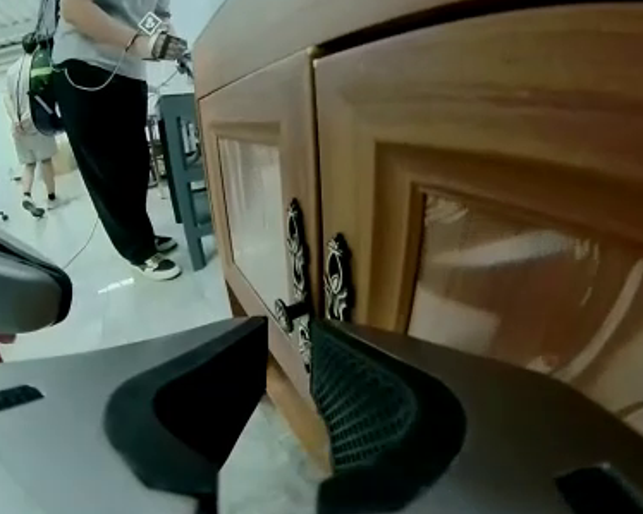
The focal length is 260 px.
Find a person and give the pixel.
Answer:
[122,59]

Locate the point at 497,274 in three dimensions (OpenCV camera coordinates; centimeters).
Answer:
(5.2, 0.7, 7.2)

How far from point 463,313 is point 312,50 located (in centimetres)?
12.2

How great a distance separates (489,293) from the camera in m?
0.076

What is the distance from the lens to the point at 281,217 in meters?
0.186

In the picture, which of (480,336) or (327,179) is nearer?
(480,336)

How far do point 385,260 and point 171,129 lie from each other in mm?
1016

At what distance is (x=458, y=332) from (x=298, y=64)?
13.3 cm

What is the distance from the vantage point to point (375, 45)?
0.068 meters

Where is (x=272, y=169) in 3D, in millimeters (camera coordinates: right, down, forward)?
(-33, -60, 168)

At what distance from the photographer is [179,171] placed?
888mm

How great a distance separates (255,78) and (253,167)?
0.077 m

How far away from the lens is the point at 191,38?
0.234m

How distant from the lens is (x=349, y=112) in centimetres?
8.9

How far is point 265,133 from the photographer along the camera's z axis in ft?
0.512

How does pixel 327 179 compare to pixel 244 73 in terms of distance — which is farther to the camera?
pixel 244 73

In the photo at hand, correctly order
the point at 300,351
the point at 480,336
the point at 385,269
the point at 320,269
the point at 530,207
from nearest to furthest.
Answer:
the point at 530,207 → the point at 480,336 → the point at 385,269 → the point at 320,269 → the point at 300,351

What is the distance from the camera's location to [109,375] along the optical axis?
0.054 m
